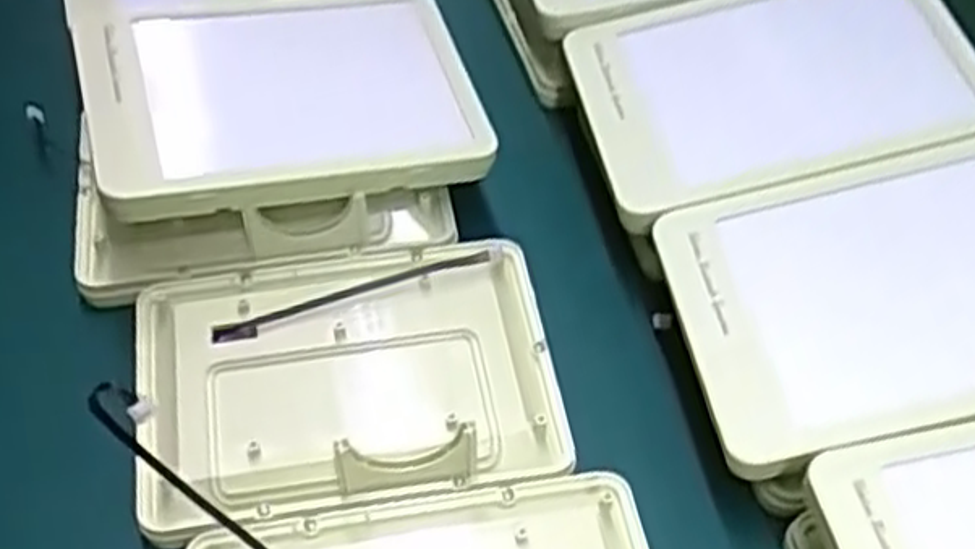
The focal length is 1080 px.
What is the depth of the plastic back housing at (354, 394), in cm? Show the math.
Edge pixels: (138, 427), (549, 348)
Physical span ~ 13.3 cm
Span in pixels = sqrt((549 - 138)**2 + (427 - 348)**2) = 419 px
Distance = focal length * physical span / span in pixels = 1080 * 13.3 / 419 = 34.3 cm
